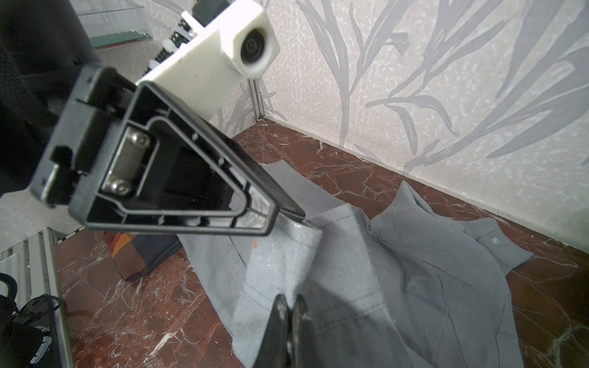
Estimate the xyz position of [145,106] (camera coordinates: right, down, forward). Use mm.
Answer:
(-64, -34, 94)

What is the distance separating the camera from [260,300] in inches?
4.44

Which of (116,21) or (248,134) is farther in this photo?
(248,134)

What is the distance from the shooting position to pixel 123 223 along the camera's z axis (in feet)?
0.30

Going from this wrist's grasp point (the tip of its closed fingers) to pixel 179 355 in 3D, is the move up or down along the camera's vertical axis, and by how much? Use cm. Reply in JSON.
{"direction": "down", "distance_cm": 20.3}

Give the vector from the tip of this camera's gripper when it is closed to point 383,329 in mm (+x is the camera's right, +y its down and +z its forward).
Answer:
(47, 13, 4)

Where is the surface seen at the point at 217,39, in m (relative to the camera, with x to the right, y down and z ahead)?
(-0.040, -0.079, 0.119)

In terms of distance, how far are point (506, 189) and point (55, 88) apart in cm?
67.6

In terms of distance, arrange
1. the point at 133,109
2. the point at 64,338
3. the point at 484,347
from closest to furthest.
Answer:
the point at 133,109, the point at 484,347, the point at 64,338

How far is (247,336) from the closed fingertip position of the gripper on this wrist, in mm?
53

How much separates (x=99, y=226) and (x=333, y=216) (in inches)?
4.33

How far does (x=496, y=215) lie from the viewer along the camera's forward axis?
0.43m

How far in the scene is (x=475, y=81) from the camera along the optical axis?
38.2 centimetres

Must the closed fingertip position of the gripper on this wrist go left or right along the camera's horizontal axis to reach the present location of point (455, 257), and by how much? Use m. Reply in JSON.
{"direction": "right", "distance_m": 0.272}

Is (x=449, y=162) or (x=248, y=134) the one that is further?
(x=248, y=134)

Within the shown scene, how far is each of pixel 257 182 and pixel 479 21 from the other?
1.598ft

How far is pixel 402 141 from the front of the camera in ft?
1.76

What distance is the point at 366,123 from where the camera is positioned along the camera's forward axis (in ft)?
1.90

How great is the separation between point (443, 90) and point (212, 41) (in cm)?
48.4

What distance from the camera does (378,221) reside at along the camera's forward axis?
40.3cm

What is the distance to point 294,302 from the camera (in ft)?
0.28

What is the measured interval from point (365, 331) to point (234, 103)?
82.0cm

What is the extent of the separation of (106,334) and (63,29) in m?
0.45

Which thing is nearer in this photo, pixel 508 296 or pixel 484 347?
pixel 484 347

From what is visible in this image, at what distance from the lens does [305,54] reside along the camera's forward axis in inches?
23.46

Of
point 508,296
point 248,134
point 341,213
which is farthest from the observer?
point 248,134

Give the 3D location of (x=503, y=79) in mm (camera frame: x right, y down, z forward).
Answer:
(374, -172, 357)
